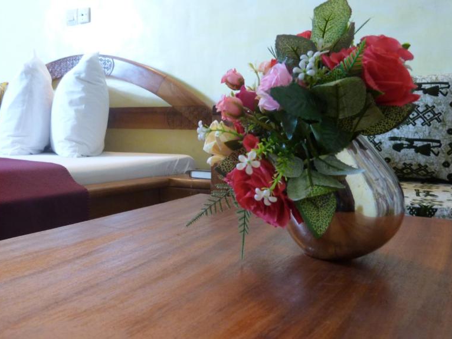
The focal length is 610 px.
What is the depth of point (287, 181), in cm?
164.7
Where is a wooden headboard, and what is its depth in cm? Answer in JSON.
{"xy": [151, 83], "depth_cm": 363.7}
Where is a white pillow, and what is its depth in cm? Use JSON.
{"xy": [80, 109], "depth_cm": 335.7}
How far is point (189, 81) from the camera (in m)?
3.570
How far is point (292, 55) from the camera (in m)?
1.685
